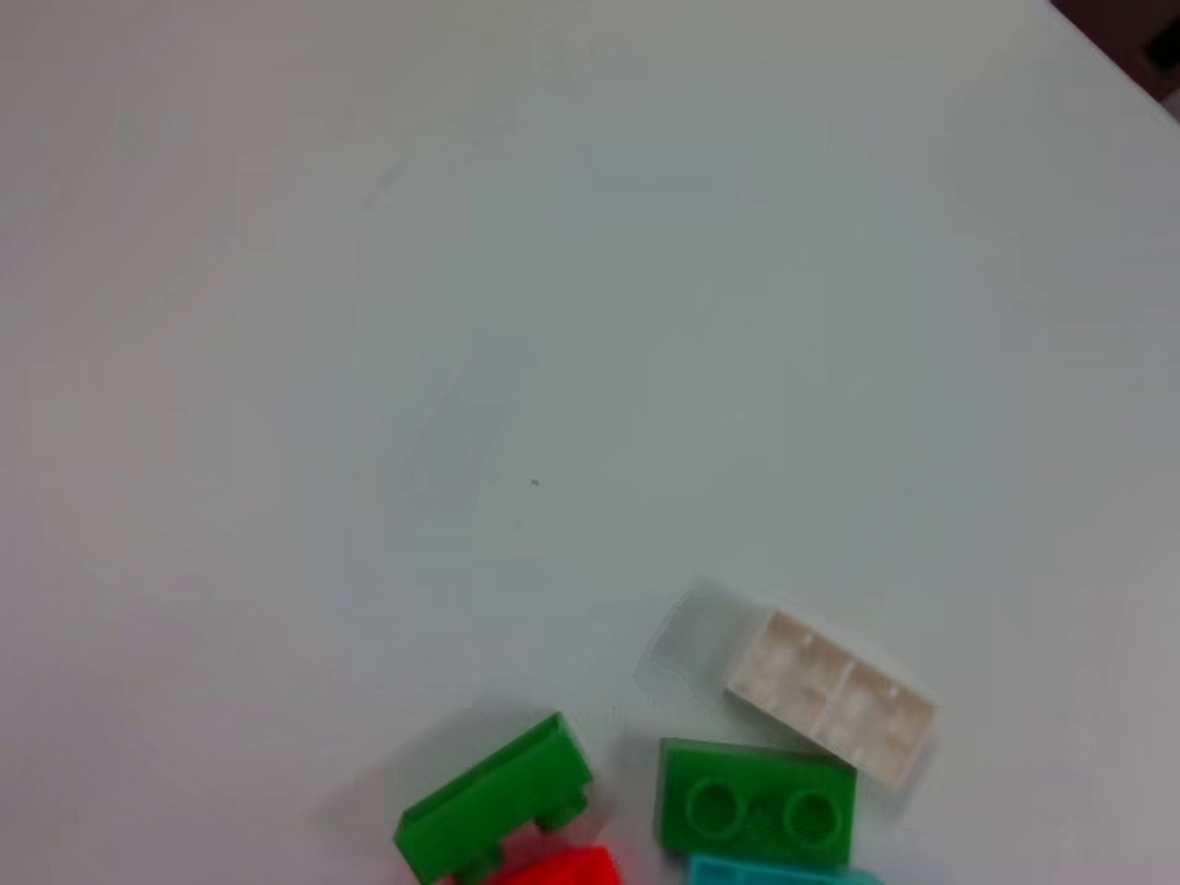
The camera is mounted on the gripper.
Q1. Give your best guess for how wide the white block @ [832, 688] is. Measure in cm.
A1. 1.5 cm.

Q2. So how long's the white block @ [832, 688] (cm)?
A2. 3.2 cm.

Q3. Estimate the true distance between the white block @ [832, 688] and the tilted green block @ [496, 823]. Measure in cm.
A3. 5.7 cm.

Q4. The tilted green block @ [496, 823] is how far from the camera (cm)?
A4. 17.5 cm.

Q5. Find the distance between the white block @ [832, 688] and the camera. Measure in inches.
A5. 7.2 in.

